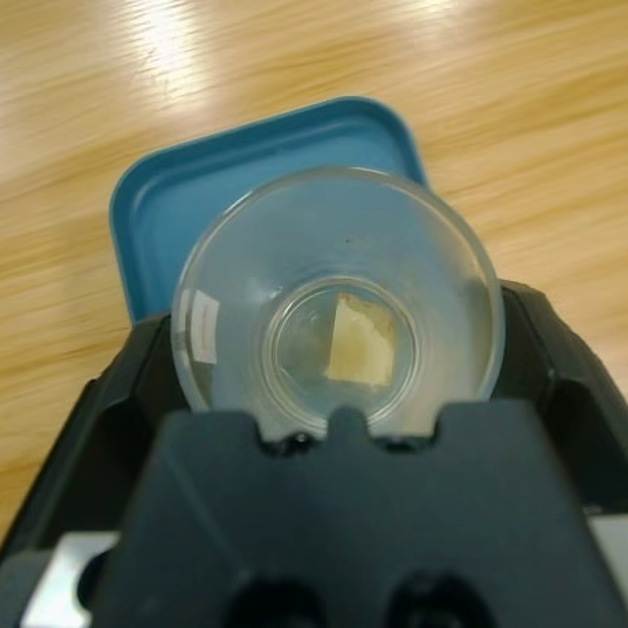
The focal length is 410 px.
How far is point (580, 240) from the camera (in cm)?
22.0
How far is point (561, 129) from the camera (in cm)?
22.7
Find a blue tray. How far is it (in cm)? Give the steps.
Position in the image: (169, 196)
Edges: (117, 252), (397, 116)
Size in the image = √((397 - 117)² + (252 - 116)²) = 311 px
Physical size ≈ 17.3 cm
Depth = focal length × physical size / size in the image = 410 × 17.3 / 311 = 22.8 cm
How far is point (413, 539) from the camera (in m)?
0.043
